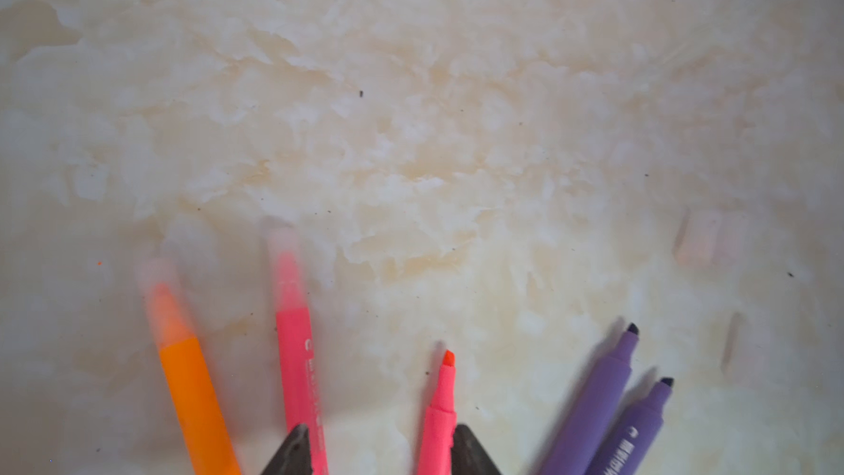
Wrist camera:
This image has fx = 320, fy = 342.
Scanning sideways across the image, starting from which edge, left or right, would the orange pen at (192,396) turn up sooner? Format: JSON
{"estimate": "left"}
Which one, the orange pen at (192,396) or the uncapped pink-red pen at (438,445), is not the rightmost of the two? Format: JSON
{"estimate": "the orange pen"}
